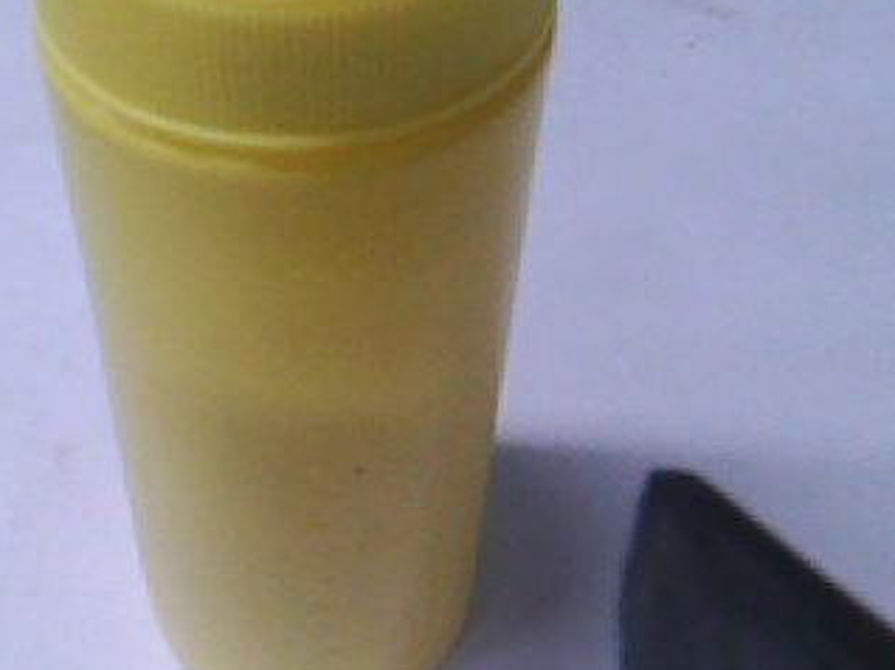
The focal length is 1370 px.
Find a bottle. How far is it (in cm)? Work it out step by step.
Pixel: (296, 212)
Edge pixels: (63, 143), (536, 143)
Apparent span = 536 - 63 = 473 px
Physical span: about 5.3 cm
Distance = focal length * physical span / apparent span = 1370 * 5.3 / 473 = 15.4 cm
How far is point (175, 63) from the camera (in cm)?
13.0
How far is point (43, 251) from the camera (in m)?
0.321
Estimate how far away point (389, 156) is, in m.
0.139
